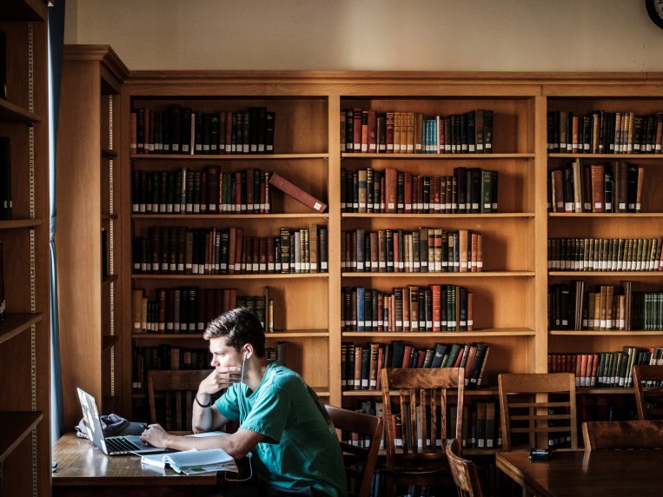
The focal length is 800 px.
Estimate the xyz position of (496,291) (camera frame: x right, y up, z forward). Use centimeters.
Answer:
(97, -25, 478)

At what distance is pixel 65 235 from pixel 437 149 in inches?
80.7

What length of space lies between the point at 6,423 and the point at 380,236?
2457 mm

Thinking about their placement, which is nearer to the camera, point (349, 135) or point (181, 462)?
point (181, 462)

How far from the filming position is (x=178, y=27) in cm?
463

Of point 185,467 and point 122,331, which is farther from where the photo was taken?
point 122,331

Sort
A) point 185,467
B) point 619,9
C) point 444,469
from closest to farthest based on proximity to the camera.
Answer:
point 185,467 → point 444,469 → point 619,9

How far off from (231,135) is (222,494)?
2.05 metres

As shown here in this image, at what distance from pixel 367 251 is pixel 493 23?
157cm

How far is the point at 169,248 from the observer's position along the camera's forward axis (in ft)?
14.5

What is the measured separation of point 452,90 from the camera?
174 inches

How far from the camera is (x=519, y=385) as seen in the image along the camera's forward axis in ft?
13.2

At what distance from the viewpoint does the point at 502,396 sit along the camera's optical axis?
160 inches

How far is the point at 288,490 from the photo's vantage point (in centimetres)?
309

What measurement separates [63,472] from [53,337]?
844 millimetres

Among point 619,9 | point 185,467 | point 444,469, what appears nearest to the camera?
point 185,467

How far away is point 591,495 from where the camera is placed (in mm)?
2725

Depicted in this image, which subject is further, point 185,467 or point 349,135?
point 349,135

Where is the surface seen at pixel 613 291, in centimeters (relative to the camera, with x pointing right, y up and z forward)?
(163, -25, 469)

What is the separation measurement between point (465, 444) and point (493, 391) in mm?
338

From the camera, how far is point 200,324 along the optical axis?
4483 mm

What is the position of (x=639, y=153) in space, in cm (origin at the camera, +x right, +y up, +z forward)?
(175, 54, 460)

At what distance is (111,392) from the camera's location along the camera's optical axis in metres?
4.25
